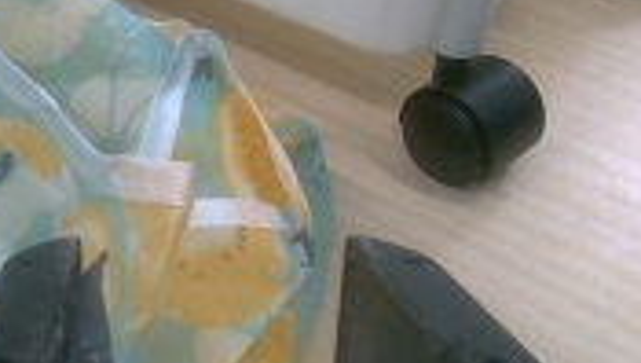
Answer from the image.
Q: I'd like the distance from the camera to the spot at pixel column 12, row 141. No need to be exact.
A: The spot at pixel column 12, row 141 sits about 15 cm away.
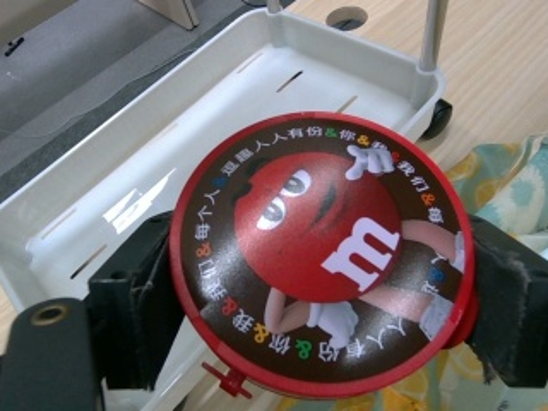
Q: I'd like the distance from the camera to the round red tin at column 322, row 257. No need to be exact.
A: The round red tin at column 322, row 257 sits about 8 cm away.
